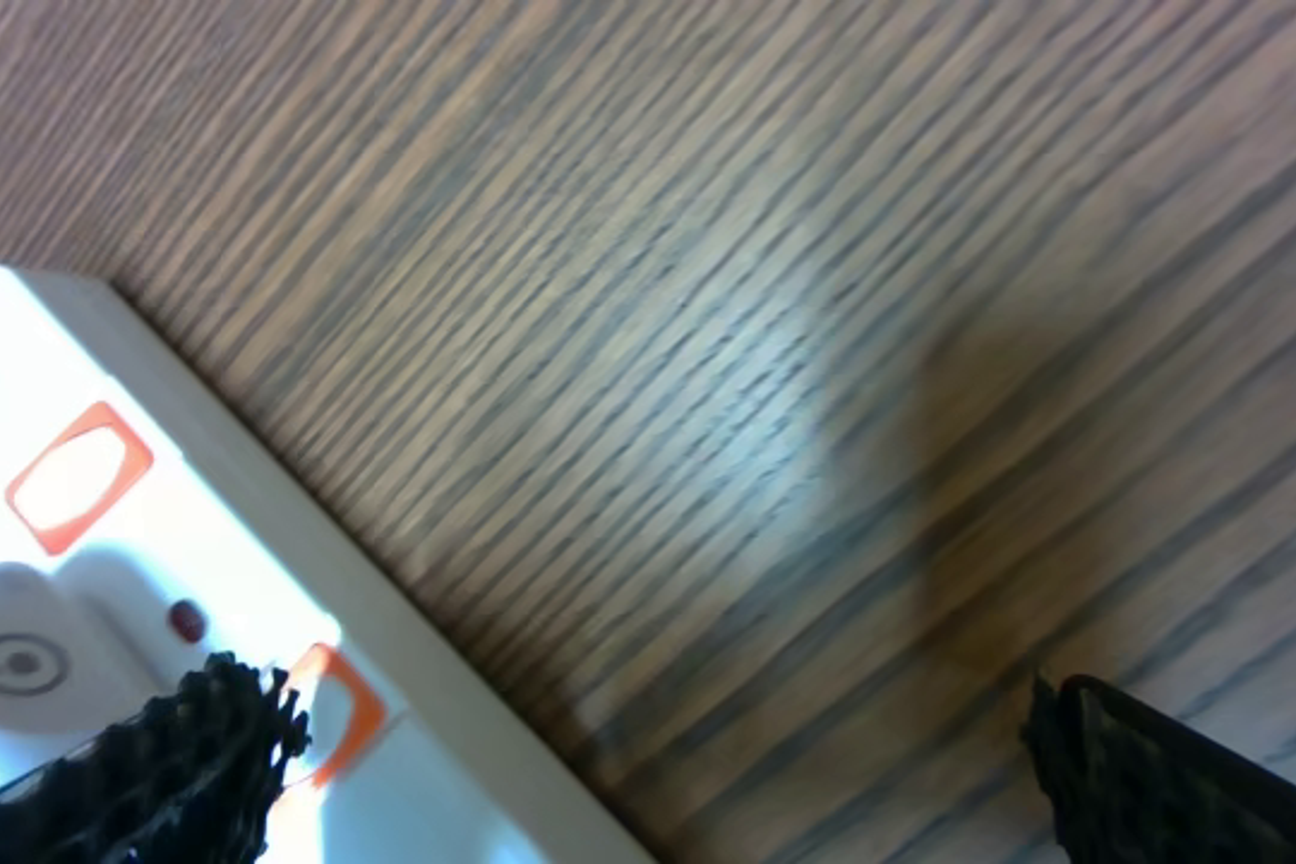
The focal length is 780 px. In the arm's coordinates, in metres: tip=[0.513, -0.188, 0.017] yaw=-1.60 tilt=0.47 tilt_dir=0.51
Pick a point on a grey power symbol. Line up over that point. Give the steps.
Grey power symbol: at (18, 658)
Spot straight below the gripper: (712, 656)
Error right in the picture ≈ -0.075 m
Error up in the picture ≈ 0.007 m
Picture right, in the arm's axes = (cos(yaw), sin(yaw)) = (cos(-1.60), sin(-1.60)) = (-0.029, -1.000)
Picture up, in the arm's axes = (-sin(yaw), cos(yaw)) = (1.000, -0.029)
Move = error right × picture right + error up × picture up = -0.075 × (-0.029, -1.000) + 0.007 × (1.000, -0.029) = (0.009, 0.075) m
Goal = tip + move = (0.513, -0.188) + (0.009, 0.075) = (0.522, -0.113) m
Distance to move = √(0.009² + 0.075²) = 0.076 m
Lined up to begin with (within 0.02 m)? 0.076 ≥ 0.02, so no
